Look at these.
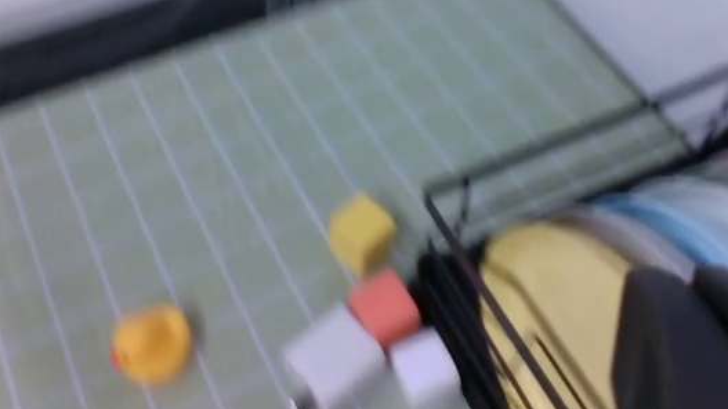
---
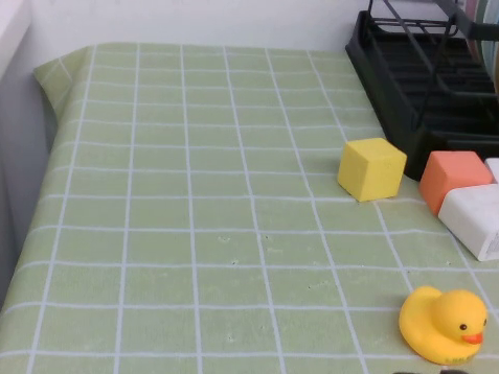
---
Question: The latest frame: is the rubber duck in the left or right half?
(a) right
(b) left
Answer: (a)

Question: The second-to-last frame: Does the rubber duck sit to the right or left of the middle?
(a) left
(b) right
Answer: (a)

